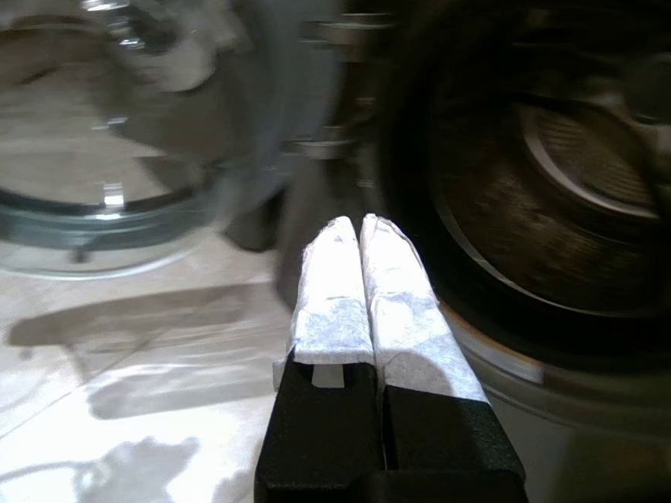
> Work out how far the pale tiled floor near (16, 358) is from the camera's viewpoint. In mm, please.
About 841 mm from the camera.
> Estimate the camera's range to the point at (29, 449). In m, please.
0.769 m or so.
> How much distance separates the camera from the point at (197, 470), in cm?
Around 79.6 cm.
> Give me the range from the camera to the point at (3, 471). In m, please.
Approximately 0.748 m.
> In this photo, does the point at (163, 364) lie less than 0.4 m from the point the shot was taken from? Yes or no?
No.
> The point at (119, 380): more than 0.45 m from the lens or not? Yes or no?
Yes.
